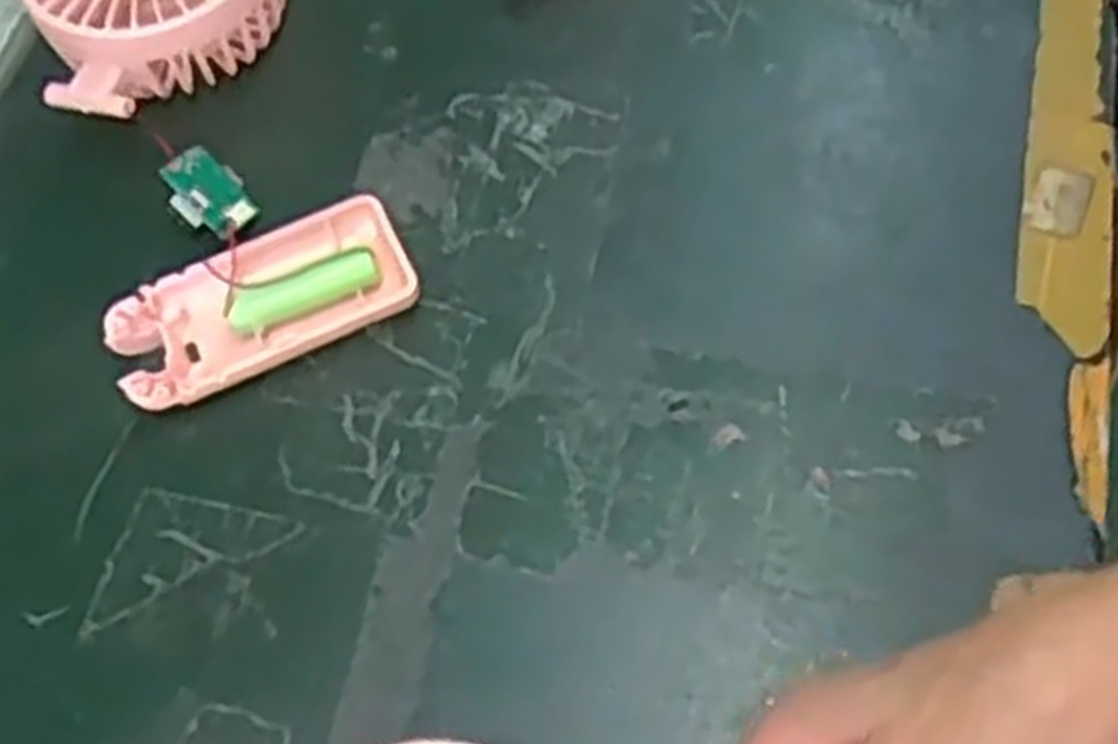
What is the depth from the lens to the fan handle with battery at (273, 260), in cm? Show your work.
Edges: (117, 383), (411, 258)
Actual size parallel to the image plane ≈ 10.2 cm
Size in the image = √((411 - 117)² + (383 - 258)²) = 319 px
Focal length ≈ 1310 px
Distance = focal length · actual size / size in the image = 1310 · 10.2 / 319 = 41.9 cm
